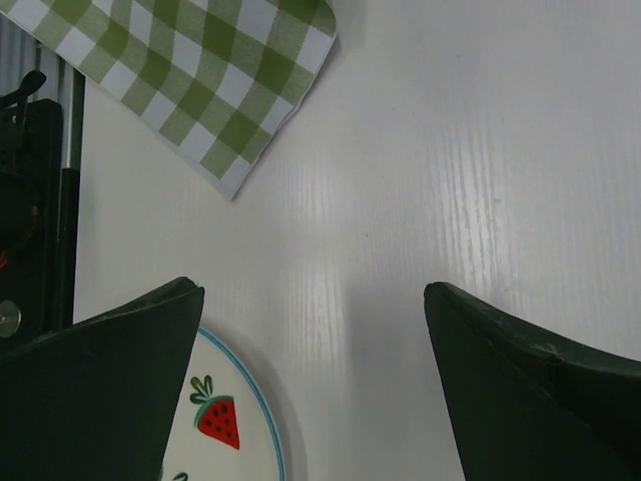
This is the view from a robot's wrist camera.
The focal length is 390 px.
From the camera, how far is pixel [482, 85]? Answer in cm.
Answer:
22.4 cm
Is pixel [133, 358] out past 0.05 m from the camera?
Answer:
yes
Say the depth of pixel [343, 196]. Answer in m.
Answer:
0.244 m
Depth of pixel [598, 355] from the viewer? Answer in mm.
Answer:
78 mm
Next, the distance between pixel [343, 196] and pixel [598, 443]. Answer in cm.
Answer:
19.4 cm
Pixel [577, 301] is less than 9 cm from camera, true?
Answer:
no
